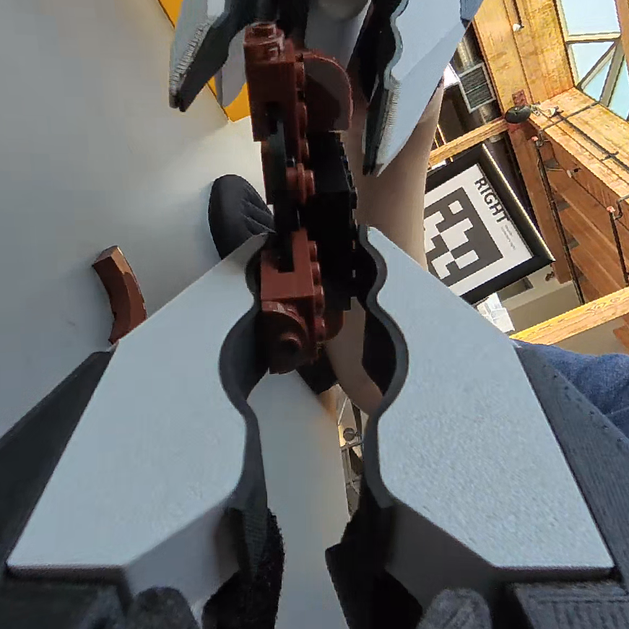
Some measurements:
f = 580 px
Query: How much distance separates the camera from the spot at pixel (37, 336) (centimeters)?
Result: It's 19.7 cm away.
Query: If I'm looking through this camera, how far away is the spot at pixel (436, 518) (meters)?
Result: About 0.069 m from the camera.
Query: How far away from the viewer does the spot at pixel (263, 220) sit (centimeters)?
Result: The spot at pixel (263, 220) sits about 45.3 cm away.
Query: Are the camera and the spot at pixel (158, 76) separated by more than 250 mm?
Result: Yes
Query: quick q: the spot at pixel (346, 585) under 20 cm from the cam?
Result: No
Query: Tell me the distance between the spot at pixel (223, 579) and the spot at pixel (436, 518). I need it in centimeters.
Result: ~2.9 cm
